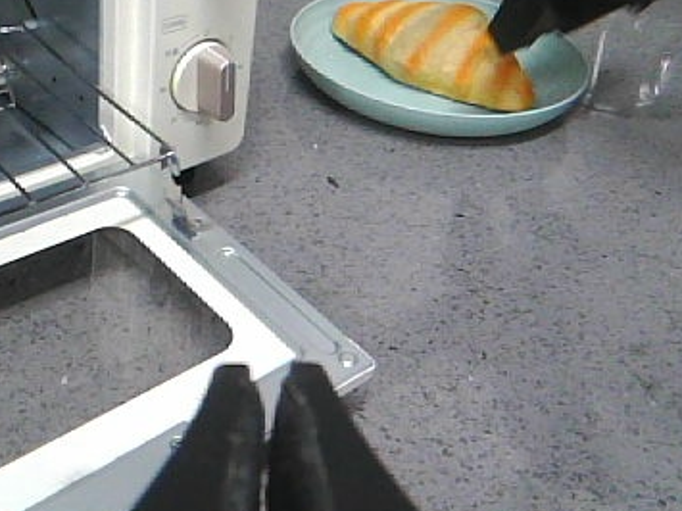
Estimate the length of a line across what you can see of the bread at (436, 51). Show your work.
Actual span ≈ 6.2 cm
Opposite edges: (425, 88), (451, 2)
Span in the image = √((451 − 425)² + (88 − 2)²) = 90 px
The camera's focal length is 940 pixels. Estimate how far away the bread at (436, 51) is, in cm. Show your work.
Depth = focal length × actual span / span in the image = 940 × 6.2 / 90 = 64.8 cm
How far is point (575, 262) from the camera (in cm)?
47.9
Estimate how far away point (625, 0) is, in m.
0.53
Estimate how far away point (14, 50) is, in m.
0.50
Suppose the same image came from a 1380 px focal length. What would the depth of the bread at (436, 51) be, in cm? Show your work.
Depth = focal length × actual span / span in the image = 1380 × 6.2 / 90 = 95.1 cm
